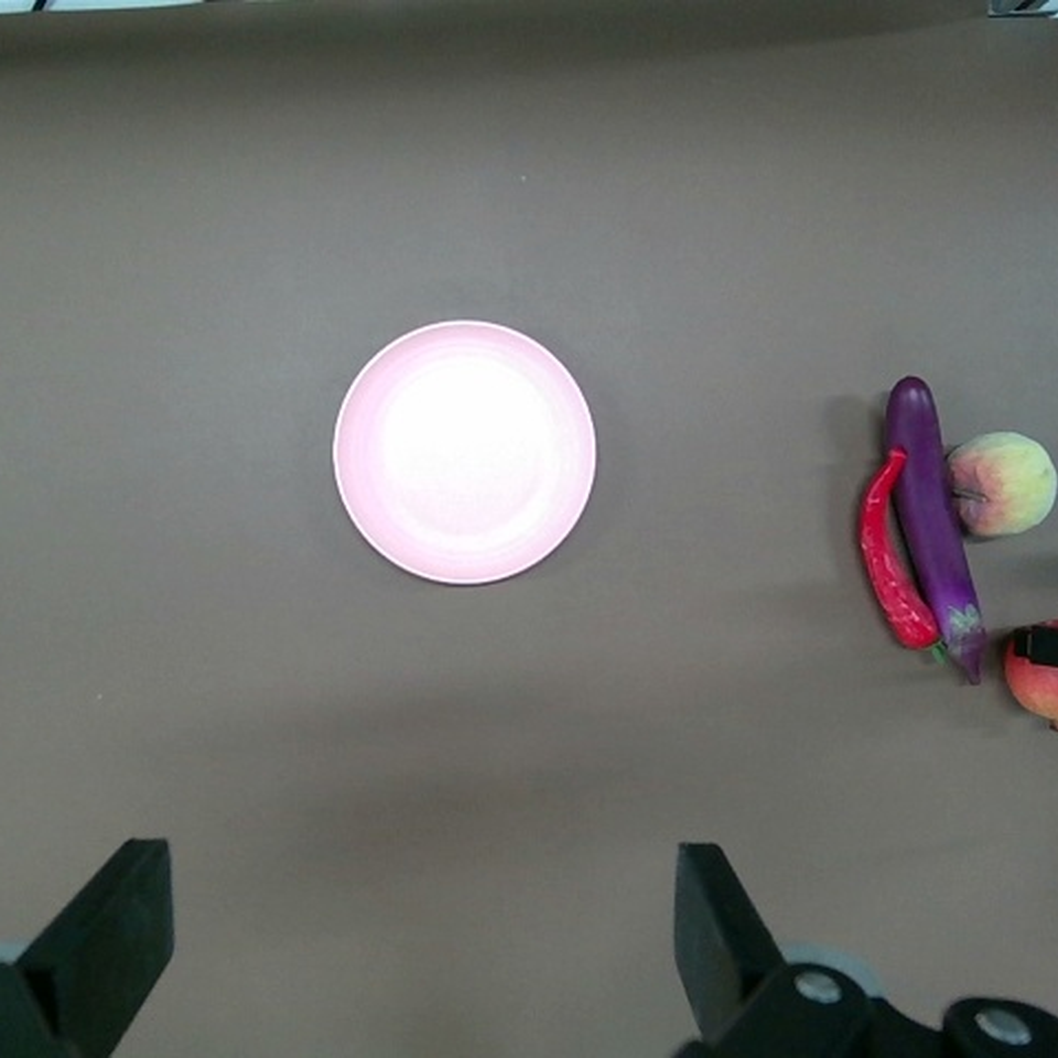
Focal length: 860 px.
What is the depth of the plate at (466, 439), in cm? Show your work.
True size ≈ 19.7 cm
Edges: (463, 322), (463, 583)
Size in pixels = 583 − 322 = 261 px
Distance from the camera = focal length × true size / size in pixels = 860 × 19.7 / 261 = 64.9 cm
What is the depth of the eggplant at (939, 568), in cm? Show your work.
True size ≈ 23.6 cm
Edges: (898, 381), (963, 671)
Size in pixels = √((963 − 898)² + (671 − 381)²) = 297 px
Distance from the camera = focal length × true size / size in pixels = 860 × 23.6 / 297 = 68.3 cm
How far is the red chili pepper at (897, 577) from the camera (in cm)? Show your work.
True size ≈ 14.2 cm
Edges: (877, 471), (911, 647)
Size in pixels = √((911 − 877)² + (647 − 471)²) = 179 px
Distance from the camera = focal length × true size / size in pixels = 860 × 14.2 / 179 = 68.2 cm
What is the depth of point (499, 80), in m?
0.66
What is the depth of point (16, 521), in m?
0.65
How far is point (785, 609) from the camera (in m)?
0.69
